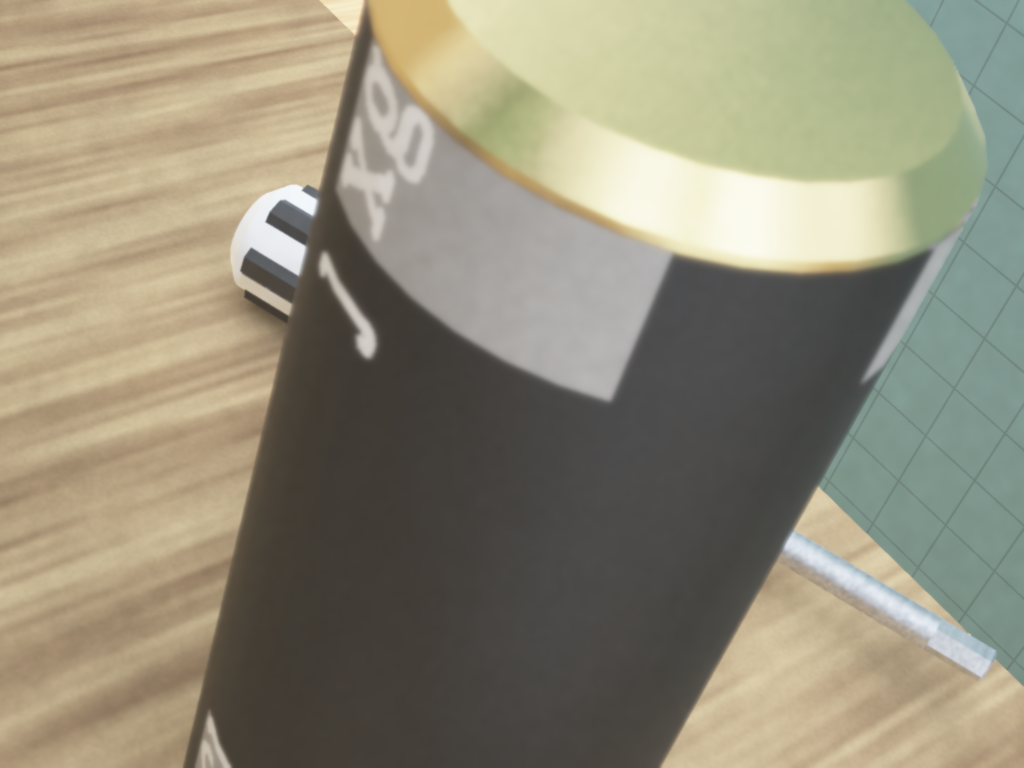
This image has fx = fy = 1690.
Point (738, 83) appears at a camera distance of 13.0 cm.
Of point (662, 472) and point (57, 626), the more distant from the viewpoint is point (57, 626).
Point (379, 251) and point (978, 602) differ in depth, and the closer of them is point (379, 251).
